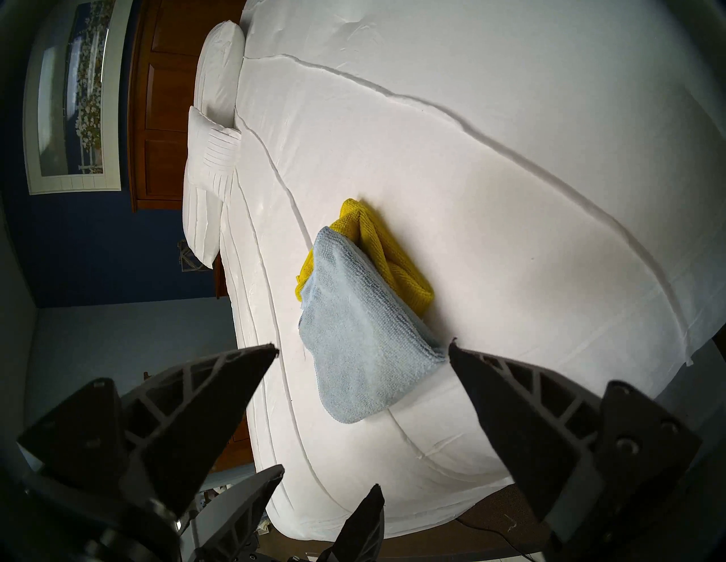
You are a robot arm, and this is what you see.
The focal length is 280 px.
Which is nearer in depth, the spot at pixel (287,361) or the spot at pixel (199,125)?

The spot at pixel (287,361), I think.

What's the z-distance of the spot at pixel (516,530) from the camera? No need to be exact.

Looks like 90 cm.

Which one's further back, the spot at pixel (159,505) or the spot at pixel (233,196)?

Probably the spot at pixel (233,196).

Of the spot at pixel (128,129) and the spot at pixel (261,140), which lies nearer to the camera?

Pretty sure it's the spot at pixel (261,140).

